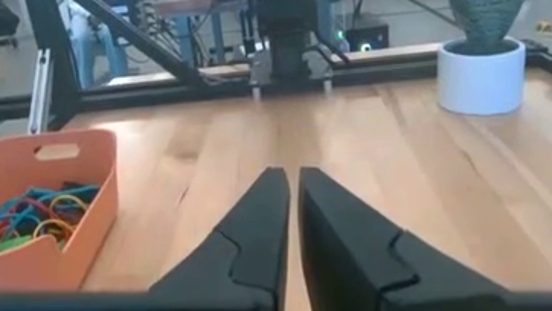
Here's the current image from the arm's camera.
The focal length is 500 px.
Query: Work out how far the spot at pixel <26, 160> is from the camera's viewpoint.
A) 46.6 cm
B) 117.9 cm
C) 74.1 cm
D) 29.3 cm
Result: A
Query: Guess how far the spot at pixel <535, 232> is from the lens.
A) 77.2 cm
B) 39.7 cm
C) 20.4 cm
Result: B
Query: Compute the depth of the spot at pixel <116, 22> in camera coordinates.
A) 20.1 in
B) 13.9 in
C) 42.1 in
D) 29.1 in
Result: D
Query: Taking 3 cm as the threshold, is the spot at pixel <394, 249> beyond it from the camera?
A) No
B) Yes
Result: B
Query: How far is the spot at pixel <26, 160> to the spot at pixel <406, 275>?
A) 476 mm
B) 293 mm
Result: A
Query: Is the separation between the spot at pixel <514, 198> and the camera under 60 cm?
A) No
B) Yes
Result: B
